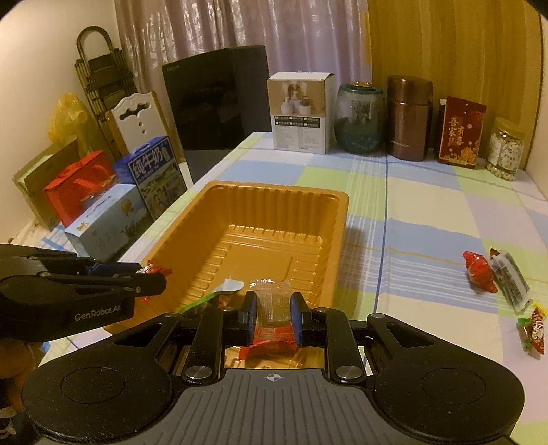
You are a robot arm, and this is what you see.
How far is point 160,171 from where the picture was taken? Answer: 85.3 cm.
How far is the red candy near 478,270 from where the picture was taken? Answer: 23.4 cm.
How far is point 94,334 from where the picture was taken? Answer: 26.7 cm.
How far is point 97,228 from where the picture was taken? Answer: 63.5 cm.
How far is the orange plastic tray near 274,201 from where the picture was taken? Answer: 36.3 cm.
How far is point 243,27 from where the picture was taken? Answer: 116.4 cm.
